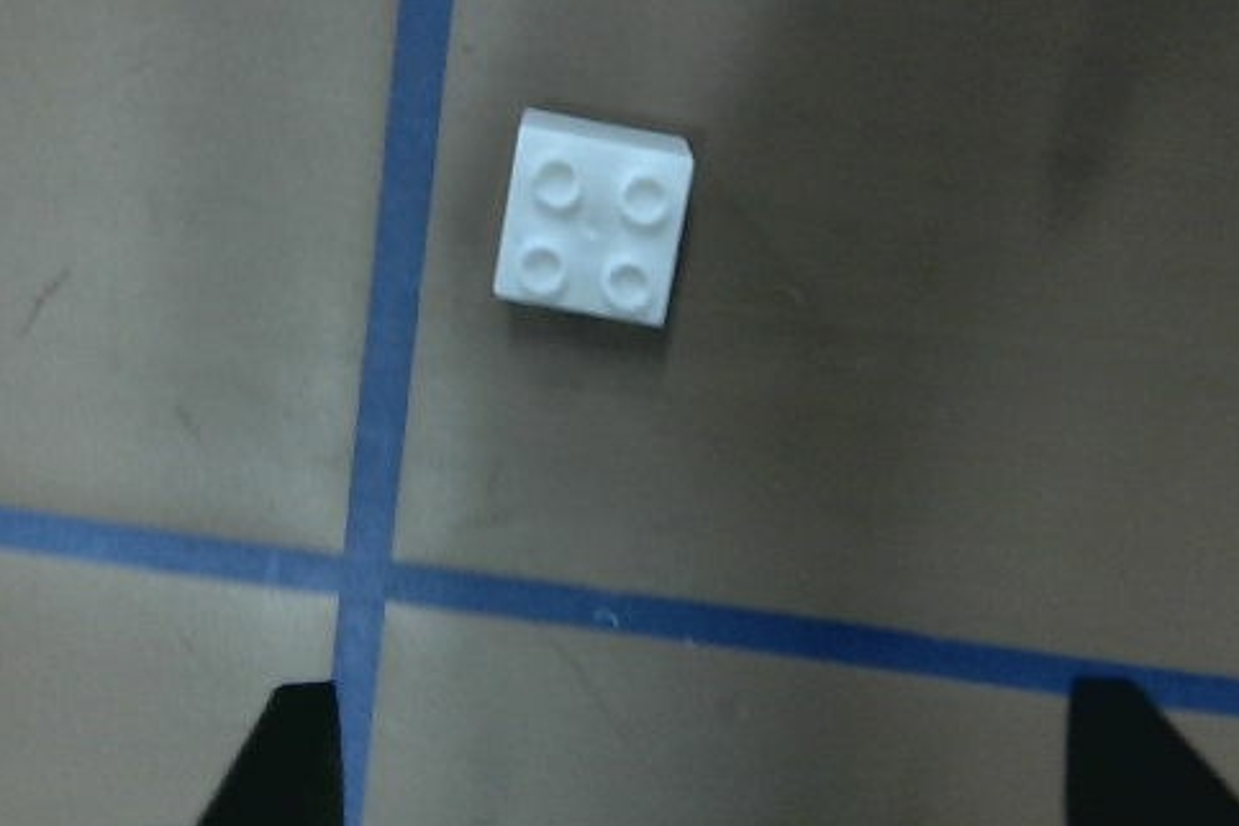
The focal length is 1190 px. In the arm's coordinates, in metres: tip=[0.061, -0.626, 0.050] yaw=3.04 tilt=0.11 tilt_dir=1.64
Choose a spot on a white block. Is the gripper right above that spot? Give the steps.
White block: pixel (596, 191)
Spot straight below the gripper: (676, 480)
Gap right in the image: about -0.014 m
Gap up in the image: about 0.058 m
Image right, in the arm's axes = (cos(yaw), sin(yaw)) = (cos(3.04), sin(3.04)) = (-0.995, 0.101)
Image up, in the arm's axes = (-sin(yaw), cos(yaw)) = (-0.101, -0.995)
Move = gap right * image right + gap up * image up = -0.014 * (-0.995, 0.101) + 0.058 * (-0.101, -0.995) = (0.008, -0.059) m
Goal = tip + move = (0.061, -0.626) + (0.008, -0.059) = (0.069, -0.685) m
Distance to move = sqrt(0.008^2 + (-0.059)^2) = 0.060 m
Lined up (within 0.02 m)? 0.060 >= 0.02, so no
